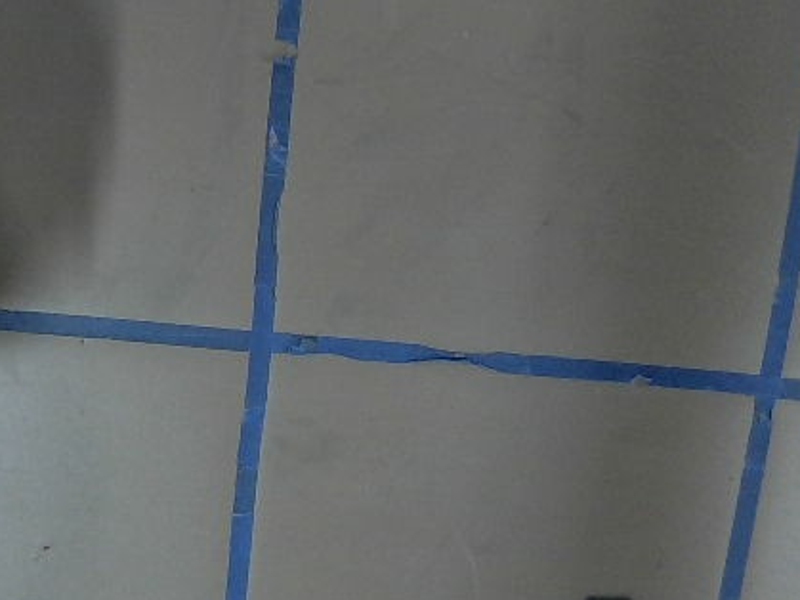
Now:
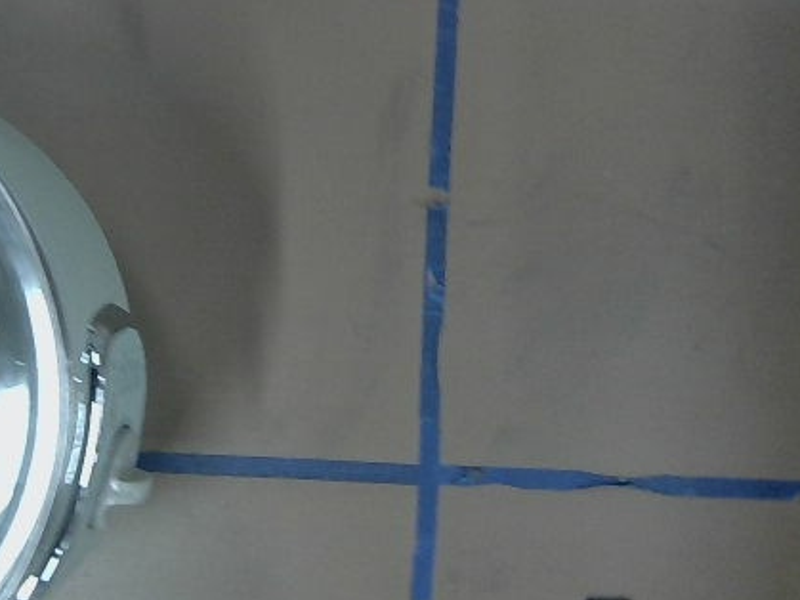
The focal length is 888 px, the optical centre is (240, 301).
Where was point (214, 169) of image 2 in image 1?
[46, 7]
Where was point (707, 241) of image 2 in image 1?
[563, 111]
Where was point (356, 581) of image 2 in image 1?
[183, 446]
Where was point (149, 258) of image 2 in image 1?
out of view
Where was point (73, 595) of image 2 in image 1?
out of view
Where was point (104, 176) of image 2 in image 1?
out of view
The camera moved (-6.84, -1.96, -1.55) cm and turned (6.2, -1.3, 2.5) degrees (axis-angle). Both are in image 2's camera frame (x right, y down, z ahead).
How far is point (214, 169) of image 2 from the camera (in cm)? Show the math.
Same point in image 1: (46, 7)
Lens distortion: small
Corrected for the turn = (46, 7) rotated by (-6.2, 1.3, -2.5) degrees = (62, 119)
Parallax in x = 62 - 214 = -152 px
Pixels from centre = 62 - 240 = -178 px
Depth = (focal length × move right - pixels from centre × move ahead) / parallax = (888 × (-6.84) - (-178) × (-1.55)) / (-152) = (-6073.92 - 275.9) / (-152) = -6349.82 / (-152) = 41.8 cm
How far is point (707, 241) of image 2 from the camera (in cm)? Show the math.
Same point in image 1: (563, 111)
Lens distortion: small
Corrected for the turn = (563, 111) rotated by (-6.2, 1.3, -2.5) degrees = (574, 194)
Parallax in x = 574 - 707 = -133 px
Pixels from centre = 574 - 240 = 334 px
Depth = (focal length × move right - pixels from centre × move ahead) / parallax = (888 × (-6.84) - 334 × (-1.55)) / (-133) = (-6073.92 - (-517.7)) / (-133) = -5556.22 / (-133) = 41.8 cm
